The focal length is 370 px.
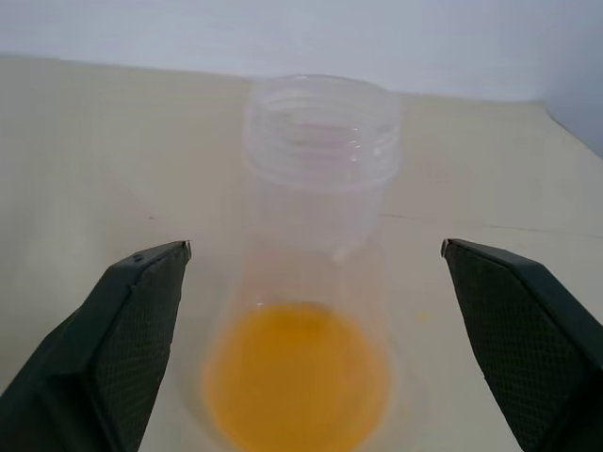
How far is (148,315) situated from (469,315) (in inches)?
2.84

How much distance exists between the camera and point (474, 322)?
85mm

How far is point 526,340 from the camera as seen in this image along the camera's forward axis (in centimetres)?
6.7

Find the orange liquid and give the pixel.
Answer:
(297, 378)

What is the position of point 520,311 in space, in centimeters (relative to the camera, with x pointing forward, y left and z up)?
(6.8, -4.2, -1.6)

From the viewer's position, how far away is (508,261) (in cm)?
7.5

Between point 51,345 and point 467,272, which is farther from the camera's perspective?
point 467,272

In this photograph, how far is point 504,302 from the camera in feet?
0.240

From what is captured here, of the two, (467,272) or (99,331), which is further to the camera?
(467,272)

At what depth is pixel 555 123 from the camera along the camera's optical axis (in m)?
0.541

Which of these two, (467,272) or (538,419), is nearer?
(538,419)

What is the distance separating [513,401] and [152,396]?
71mm

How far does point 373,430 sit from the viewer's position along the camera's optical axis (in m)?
0.169

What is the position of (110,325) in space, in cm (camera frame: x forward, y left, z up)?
(6.0, 3.0, -1.6)

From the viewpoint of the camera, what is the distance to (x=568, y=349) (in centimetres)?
5.8

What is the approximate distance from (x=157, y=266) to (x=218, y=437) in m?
0.121

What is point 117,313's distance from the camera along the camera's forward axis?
0.062m

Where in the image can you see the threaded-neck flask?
[322, 141]
